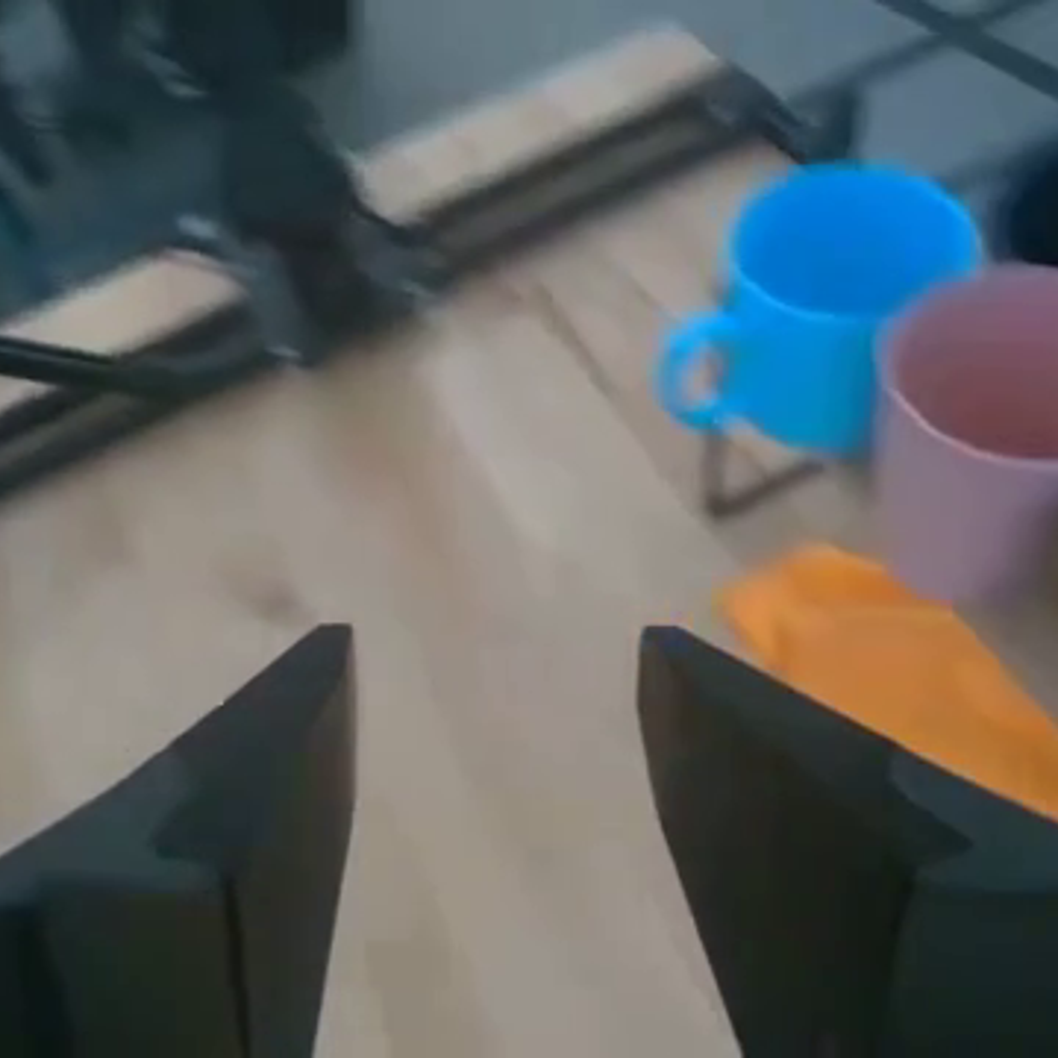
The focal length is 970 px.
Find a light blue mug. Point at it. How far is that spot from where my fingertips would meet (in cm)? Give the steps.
Where the fingertips would meet: at (502, 692), depth ~ 10.9 cm
Light blue mug: at (853, 236), depth ~ 39.4 cm
Forward = object depth - fingertip depth = 39.4 - 10.9 = 28.5 cm
Right of the fingertips ~ 17.2 cm
Down from the fingertips ~ -13.9 cm
Straight-line distance = sqrt(forward**2 + right**2 + down**2) = sqrt(28.5**2 + 17.2**2 + (-13.9)**2) = 36.1 cm
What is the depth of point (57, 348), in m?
0.654
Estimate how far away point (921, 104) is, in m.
1.985
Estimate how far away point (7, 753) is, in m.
0.588
